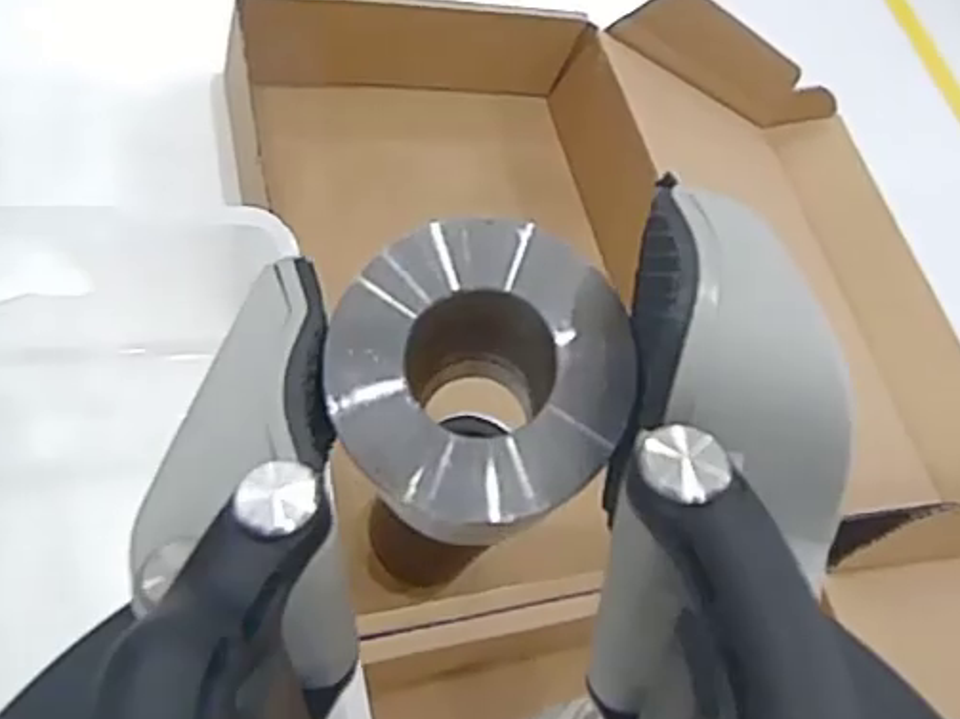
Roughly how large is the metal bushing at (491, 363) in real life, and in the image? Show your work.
True size ≈ 3.8 cm
Endpoints: (352, 455), (609, 287)
Size in pixels = √((609 − 352)² + (455 − 287)²) = 307 px
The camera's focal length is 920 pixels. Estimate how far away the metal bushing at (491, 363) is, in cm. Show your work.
Distance = focal length × true size / size in pixels = 920 × 3.8 / 307 = 11.4 cm
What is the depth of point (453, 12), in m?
0.509
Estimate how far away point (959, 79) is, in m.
2.046
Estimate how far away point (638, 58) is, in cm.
56.9
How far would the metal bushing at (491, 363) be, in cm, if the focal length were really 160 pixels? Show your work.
Distance = focal length × true size / size in pixels = 160 × 3.8 / 307 = 2.0 cm
